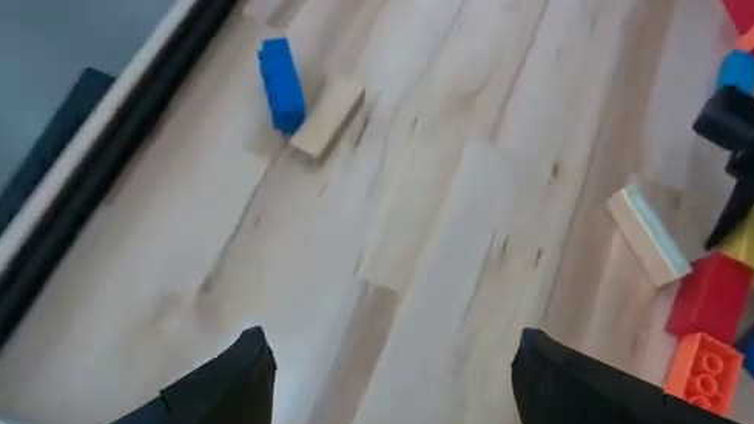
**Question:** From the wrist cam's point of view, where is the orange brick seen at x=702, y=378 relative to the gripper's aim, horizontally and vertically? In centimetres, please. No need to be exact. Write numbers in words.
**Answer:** Twenty-three centimetres right, thirteen centimetres down

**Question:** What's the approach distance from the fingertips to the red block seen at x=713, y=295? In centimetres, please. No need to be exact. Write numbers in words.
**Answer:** Twenty-two centimetres

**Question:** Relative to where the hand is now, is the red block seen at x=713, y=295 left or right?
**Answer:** Right

